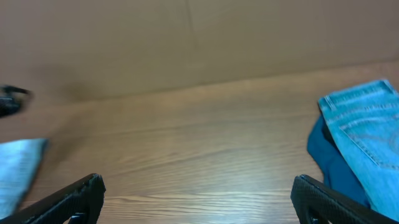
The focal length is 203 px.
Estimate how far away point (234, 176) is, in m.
0.541
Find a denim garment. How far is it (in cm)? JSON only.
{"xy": [365, 127], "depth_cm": 49.5}
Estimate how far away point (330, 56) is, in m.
0.644
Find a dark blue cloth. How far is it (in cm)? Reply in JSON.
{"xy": [328, 163], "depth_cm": 49.1}
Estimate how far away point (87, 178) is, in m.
0.084
